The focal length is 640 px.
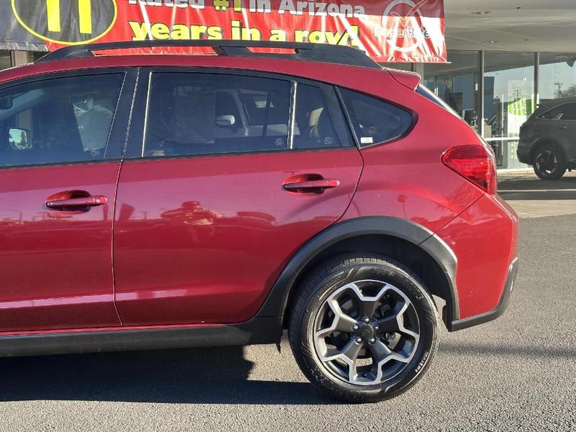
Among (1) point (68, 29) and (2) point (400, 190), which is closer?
(2) point (400, 190)

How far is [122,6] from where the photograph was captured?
8.08 metres

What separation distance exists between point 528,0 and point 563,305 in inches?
294

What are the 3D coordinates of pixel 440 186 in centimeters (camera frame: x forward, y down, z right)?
(319, -15, 76)

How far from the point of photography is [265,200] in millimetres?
3068

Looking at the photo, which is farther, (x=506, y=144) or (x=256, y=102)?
(x=506, y=144)

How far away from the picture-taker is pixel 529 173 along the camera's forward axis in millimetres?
16500

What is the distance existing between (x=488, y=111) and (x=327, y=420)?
48.5 ft

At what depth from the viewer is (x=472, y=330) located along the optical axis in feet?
14.3

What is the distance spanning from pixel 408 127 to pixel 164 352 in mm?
2086

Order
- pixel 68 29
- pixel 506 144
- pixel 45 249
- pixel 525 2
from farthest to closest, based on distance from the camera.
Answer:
1. pixel 506 144
2. pixel 525 2
3. pixel 68 29
4. pixel 45 249

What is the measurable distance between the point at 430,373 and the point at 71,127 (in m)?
2.35

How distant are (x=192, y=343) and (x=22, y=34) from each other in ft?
19.3

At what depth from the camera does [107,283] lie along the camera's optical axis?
305 centimetres

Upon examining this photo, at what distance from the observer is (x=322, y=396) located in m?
3.36

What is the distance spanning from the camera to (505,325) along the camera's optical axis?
4445 mm

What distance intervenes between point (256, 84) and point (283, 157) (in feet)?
1.42

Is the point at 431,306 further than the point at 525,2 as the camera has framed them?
No

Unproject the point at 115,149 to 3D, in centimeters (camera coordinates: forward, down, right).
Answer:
(314, -33, -85)

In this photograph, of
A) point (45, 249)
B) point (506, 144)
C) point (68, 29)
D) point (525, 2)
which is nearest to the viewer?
point (45, 249)

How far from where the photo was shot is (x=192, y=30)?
8.53 metres

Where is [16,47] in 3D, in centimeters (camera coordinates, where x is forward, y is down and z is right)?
(759, -200, -323)

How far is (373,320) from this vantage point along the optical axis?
3.22 m
